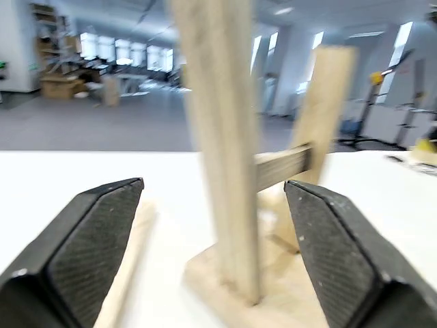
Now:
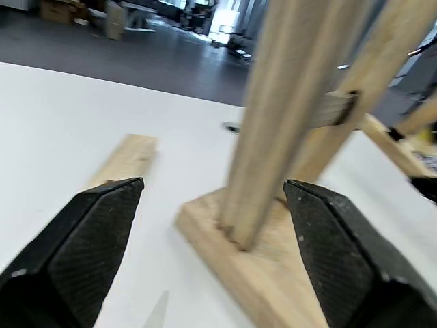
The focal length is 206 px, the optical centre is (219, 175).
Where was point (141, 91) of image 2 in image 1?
[133, 159]
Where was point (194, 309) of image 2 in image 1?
out of view
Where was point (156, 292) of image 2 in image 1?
out of view
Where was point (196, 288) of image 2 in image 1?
out of view
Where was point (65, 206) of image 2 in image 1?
on the gripper
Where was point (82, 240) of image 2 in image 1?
on the gripper
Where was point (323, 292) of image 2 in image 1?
on the gripper
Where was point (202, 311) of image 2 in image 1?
out of view
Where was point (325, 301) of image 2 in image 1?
on the gripper
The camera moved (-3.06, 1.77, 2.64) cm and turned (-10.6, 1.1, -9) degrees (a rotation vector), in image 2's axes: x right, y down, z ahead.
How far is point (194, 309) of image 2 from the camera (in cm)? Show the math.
Same point in image 1: out of view, so can't triangulate
Depth by eye ≈ 14.2 cm
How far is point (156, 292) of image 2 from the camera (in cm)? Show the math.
Same point in image 1: out of view, so can't triangulate
Depth by eye ≈ 14.1 cm
